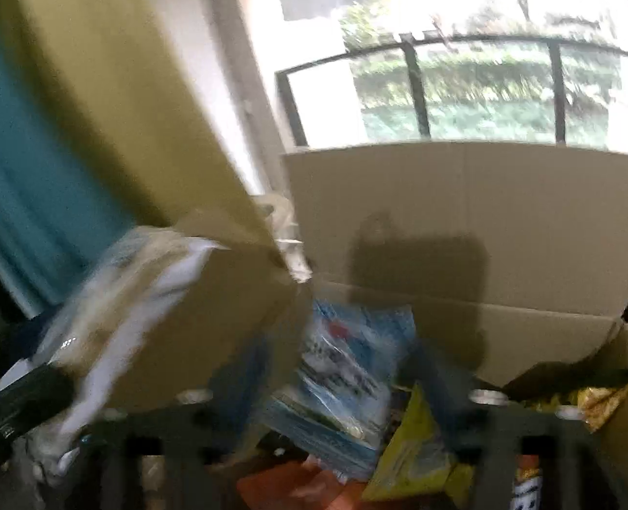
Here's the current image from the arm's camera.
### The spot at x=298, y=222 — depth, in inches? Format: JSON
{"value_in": 9.7}

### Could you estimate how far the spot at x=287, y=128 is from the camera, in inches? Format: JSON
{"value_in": 65.0}

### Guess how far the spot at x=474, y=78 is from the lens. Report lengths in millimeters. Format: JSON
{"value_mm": 1132}

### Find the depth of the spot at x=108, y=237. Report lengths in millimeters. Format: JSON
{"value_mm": 202}

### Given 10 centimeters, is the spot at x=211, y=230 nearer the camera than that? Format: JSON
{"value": false}

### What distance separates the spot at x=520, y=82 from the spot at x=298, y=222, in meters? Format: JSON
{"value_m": 1.522}

